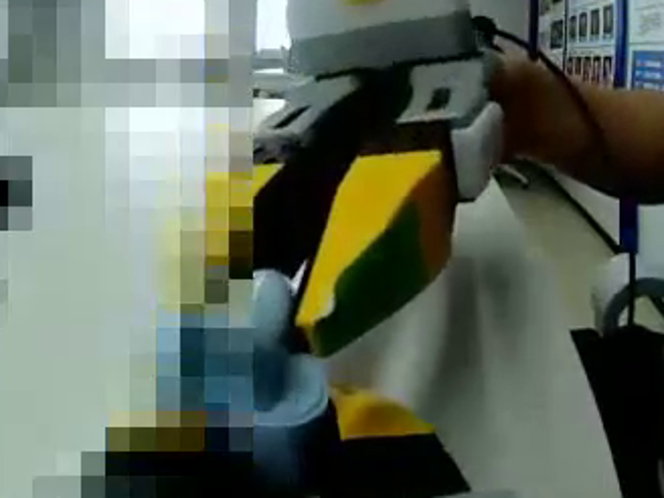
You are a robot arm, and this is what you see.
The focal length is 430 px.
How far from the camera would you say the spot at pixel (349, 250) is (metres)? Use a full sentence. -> The camera sees the spot at pixel (349, 250) at a depth of 0.076 m.
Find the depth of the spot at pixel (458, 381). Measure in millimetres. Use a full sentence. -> The distance between the lens and the spot at pixel (458, 381) is 144 mm.
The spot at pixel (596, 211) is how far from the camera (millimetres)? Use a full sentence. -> The z-distance from the camera to the spot at pixel (596, 211) is 2279 mm.
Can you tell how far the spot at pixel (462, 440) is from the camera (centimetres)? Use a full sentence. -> The spot at pixel (462, 440) lies at roughly 11.9 cm from the camera.
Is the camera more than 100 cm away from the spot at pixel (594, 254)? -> Yes
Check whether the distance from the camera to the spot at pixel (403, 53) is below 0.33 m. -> Yes
